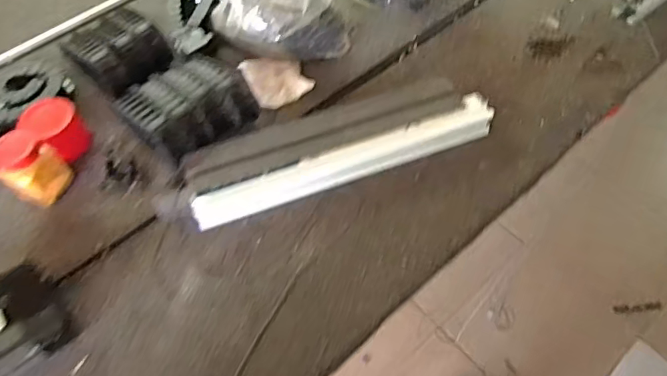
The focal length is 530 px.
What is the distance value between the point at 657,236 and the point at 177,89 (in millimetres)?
1811

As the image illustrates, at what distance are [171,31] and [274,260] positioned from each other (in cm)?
39.8

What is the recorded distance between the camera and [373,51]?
2.602ft

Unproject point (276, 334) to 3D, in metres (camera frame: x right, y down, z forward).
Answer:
(-0.059, 0.153, 0.560)

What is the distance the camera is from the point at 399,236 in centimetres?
61.4

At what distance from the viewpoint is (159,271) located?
1.990ft

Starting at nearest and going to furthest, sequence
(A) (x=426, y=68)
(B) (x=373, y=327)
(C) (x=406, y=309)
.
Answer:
1. (B) (x=373, y=327)
2. (A) (x=426, y=68)
3. (C) (x=406, y=309)

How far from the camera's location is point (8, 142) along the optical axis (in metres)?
0.631

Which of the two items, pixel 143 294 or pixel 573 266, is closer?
pixel 143 294

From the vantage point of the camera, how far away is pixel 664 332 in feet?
5.553

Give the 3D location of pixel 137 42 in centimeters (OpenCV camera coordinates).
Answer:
(-27.0, -20.2, 72.5)

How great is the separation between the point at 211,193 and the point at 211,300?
0.123m

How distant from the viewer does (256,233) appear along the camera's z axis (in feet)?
2.049

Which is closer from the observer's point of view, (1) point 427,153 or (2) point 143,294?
(2) point 143,294

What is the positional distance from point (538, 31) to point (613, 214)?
1271 mm

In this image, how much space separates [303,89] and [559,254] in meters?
1.366

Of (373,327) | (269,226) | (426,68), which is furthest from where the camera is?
(426,68)

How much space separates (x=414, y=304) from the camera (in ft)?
5.658

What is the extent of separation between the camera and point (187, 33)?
79.2 centimetres

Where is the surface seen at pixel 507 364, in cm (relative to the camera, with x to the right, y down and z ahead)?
(54.5, 55.3, 166.1)

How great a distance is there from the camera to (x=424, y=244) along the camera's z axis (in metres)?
0.609

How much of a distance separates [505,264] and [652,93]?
37.81 inches

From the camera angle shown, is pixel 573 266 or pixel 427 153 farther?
pixel 573 266
